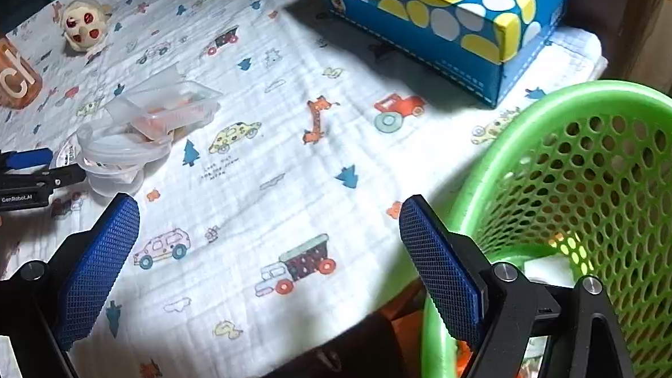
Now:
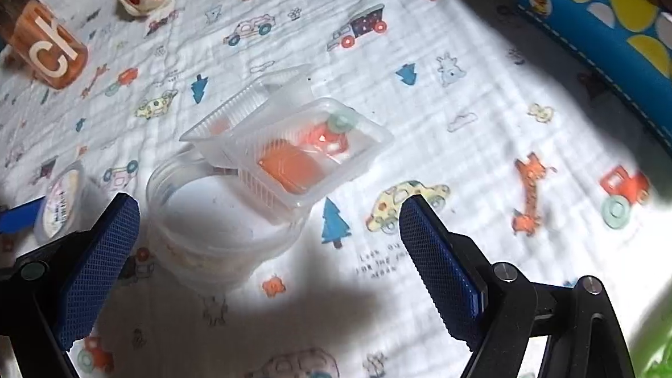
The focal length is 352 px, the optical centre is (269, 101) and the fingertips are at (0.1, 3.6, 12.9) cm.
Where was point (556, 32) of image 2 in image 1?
[353, 21]
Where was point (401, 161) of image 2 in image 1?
[233, 112]
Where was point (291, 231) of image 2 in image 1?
[161, 155]
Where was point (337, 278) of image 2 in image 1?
[190, 184]
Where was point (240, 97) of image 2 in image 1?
[141, 90]
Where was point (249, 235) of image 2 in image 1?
[135, 160]
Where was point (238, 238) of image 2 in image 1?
[128, 162]
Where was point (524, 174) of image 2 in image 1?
[312, 108]
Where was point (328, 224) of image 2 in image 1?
[187, 153]
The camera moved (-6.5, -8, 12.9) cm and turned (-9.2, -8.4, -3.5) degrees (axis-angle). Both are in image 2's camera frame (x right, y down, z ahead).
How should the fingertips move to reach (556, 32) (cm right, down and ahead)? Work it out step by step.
In image 1: (353, 21)
Lens distortion: too large to triangulate
Depth ≈ 18.7 cm
Right of the camera ≈ 20.7 cm
Down from the camera ≈ -5.0 cm
From the fingertips = (right, down, depth) − fingertips = (20.7, -5.0, 18.7) − (0.1, 3.6, 12.9) = (20.6, -8.6, 5.8) cm
Between the fingers? no
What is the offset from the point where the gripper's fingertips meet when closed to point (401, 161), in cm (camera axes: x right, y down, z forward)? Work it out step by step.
In image 1: (233, 112)
Lens distortion: too large to triangulate
Depth ≈ 20.1 cm
Right of the camera ≈ 8.1 cm
Down from the camera ≈ 3.7 cm
From the fingertips = (right, down, depth) − fingertips = (8.1, 3.7, 20.1) − (0.1, 3.6, 12.9) = (8.0, 0.1, 7.2) cm
Between the fingers? no
